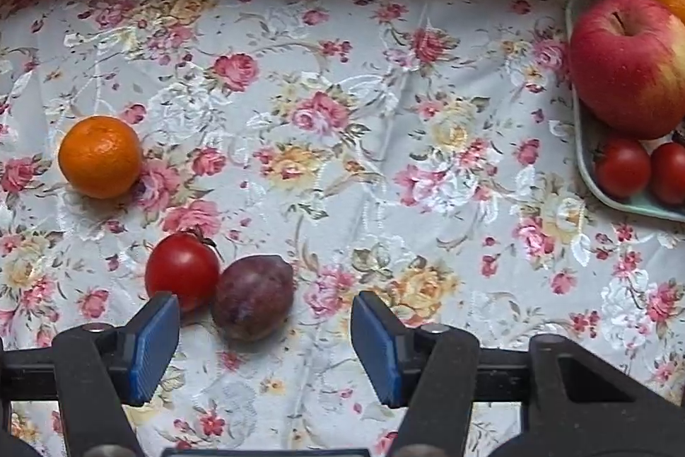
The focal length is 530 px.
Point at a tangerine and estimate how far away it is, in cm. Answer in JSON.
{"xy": [99, 155], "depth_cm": 24.9}
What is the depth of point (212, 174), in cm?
27.6
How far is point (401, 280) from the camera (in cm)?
25.2
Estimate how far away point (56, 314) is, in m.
0.255
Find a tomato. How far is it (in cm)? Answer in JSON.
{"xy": [182, 267], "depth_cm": 23.5}
